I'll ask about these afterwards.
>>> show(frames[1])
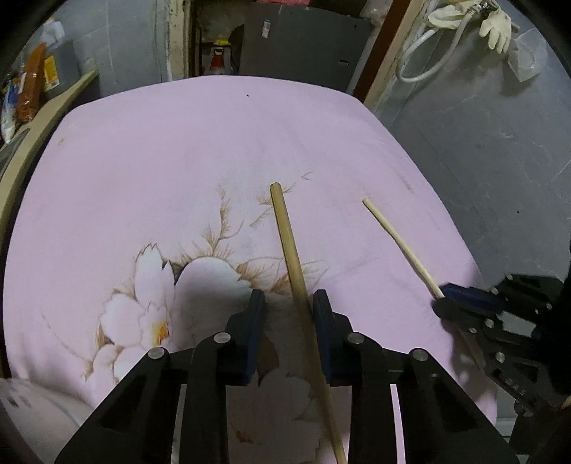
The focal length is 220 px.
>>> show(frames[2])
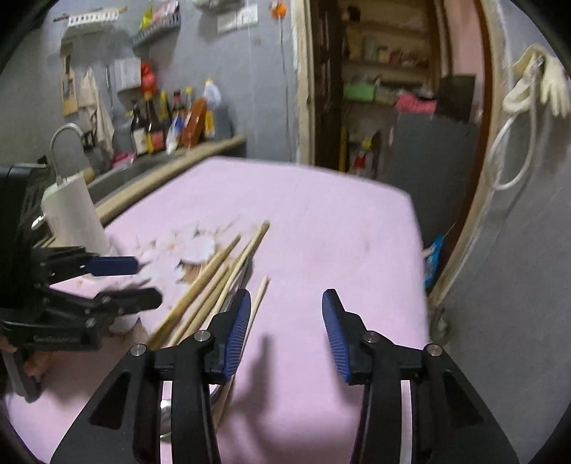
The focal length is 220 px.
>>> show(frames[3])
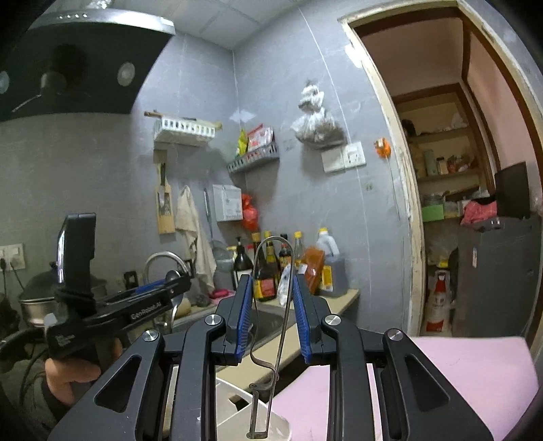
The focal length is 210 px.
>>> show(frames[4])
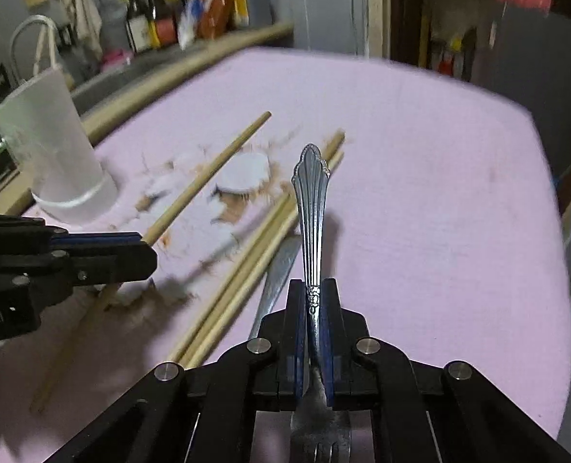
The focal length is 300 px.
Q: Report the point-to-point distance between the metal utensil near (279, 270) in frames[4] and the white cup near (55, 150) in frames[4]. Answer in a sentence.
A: In the real scene, the metal utensil near (279, 270) in frames[4] and the white cup near (55, 150) in frames[4] are separated by 200 millimeters, point to point.
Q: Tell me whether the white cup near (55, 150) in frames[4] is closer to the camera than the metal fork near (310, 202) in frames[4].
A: no
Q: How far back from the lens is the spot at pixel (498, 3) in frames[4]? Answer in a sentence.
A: The spot at pixel (498, 3) in frames[4] has a depth from the camera of 591 millimeters.
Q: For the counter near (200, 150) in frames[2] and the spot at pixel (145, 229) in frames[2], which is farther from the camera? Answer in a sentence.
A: Depth comparison of the counter near (200, 150) in frames[2] and the spot at pixel (145, 229) in frames[2]: the farther is the counter near (200, 150) in frames[2].
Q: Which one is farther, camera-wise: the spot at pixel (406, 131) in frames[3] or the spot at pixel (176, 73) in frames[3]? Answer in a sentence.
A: Checking the spot at pixel (406, 131) in frames[3] against the spot at pixel (176, 73) in frames[3], the farther from the camera turns out to be the spot at pixel (406, 131) in frames[3].
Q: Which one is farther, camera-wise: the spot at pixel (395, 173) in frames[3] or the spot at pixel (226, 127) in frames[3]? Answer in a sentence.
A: As for the spot at pixel (395, 173) in frames[3] and the spot at pixel (226, 127) in frames[3], the farther away is the spot at pixel (226, 127) in frames[3].
